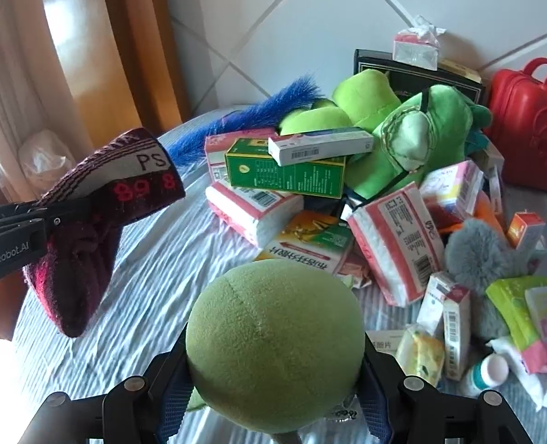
[request] How far does the camera sit from the green carton at (284, 171)? No need to be exact.
[reply] ~14 inches
[request] How far does the camera sit from the grey fluffy ball at (478, 251)? No need to be exact.
[reply] ~9 inches
[request] How far does the camera sit from the slim white box at (319, 146)? No need to be exact.
[reply] ~13 inches
[request] How far does the camera sit from the round olive-green plush toy at (275, 344)? No need to be exact.
[reply] ~3 inches
[request] How far does the camera sit from the bright green plush frog at (409, 141)? No need to be exact.
[reply] ~13 inches
[request] How far does the camera sit from point (288, 285)? No need to be exact.
[reply] ~4 inches
[request] Which one is more in the foreground, point (278, 372) or point (208, 207)?
[reply] Point (278, 372)
[request] Please report the distance between the lens and point (296, 106). No need to be exact.
[reply] ~17 inches
